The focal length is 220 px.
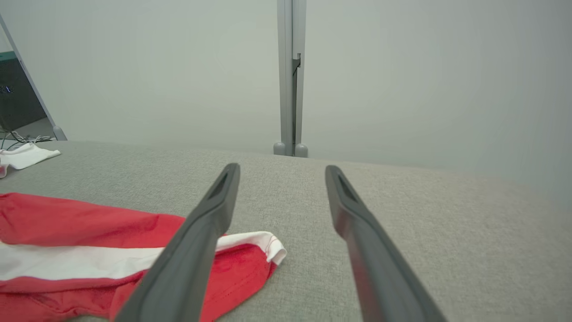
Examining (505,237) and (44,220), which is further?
(505,237)

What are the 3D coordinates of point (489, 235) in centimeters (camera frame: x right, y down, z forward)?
(22.6, 8.5, 23.1)

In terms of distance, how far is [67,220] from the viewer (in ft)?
0.634

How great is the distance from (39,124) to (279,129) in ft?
6.175

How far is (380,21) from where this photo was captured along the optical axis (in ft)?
1.591

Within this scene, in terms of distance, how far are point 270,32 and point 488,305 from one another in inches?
24.24

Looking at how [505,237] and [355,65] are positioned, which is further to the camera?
[355,65]

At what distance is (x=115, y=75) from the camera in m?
0.699

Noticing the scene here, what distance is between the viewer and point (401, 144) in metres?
0.609

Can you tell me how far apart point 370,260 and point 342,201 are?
24mm

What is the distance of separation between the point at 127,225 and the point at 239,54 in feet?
1.692

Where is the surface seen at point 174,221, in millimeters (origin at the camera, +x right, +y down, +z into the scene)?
(-111, 64, 220)

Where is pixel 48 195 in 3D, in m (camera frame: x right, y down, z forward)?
(-0.333, 0.053, 0.293)

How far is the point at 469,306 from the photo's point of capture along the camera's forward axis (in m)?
0.169

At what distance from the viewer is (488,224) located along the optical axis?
246 millimetres

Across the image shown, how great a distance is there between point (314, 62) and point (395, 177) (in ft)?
1.208

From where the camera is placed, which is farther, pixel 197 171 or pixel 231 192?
pixel 197 171

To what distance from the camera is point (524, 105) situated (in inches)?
19.29

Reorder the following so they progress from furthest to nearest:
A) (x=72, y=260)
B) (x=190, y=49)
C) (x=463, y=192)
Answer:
(x=190, y=49) → (x=463, y=192) → (x=72, y=260)

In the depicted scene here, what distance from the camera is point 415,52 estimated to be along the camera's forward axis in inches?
19.62

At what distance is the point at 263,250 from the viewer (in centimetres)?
19.9

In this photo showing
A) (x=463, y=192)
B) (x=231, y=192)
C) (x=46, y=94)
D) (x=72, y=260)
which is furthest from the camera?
(x=46, y=94)

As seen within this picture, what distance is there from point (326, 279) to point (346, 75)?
0.501 m
